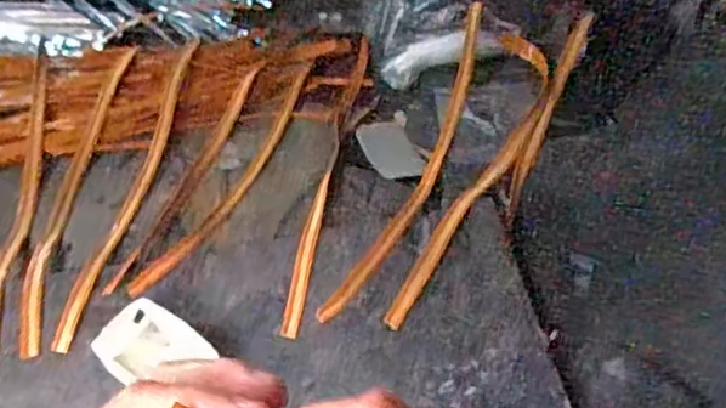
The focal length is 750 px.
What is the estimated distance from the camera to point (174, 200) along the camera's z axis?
32.62 inches

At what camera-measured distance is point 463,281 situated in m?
0.724

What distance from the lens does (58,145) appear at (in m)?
0.884

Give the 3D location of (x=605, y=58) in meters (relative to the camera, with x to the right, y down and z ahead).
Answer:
(0.306, -0.183, 0.949)

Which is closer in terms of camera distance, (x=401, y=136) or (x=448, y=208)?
(x=448, y=208)

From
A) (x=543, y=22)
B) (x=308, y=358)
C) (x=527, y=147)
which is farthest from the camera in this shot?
(x=543, y=22)

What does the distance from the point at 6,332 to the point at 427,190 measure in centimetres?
44.0

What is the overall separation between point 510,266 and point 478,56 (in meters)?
0.298

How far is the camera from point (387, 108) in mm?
912

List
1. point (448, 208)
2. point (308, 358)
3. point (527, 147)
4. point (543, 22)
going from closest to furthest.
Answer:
point (308, 358)
point (448, 208)
point (527, 147)
point (543, 22)

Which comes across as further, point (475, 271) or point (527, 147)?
point (527, 147)

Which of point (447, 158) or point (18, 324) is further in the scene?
point (447, 158)

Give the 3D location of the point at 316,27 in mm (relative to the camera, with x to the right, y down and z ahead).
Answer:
(-63, -237, 1007)

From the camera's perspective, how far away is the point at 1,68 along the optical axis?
97.8 cm

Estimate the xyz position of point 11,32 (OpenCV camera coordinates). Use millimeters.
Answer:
(-466, -228, 999)

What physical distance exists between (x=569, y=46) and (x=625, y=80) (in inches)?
3.76

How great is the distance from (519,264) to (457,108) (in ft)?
0.744

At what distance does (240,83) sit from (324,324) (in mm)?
371

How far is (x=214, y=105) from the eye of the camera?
914mm

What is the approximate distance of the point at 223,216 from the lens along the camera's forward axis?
80.4 cm

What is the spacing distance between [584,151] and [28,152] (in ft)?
2.124

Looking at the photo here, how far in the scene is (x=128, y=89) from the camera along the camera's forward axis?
926mm

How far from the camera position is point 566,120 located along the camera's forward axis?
2.931ft
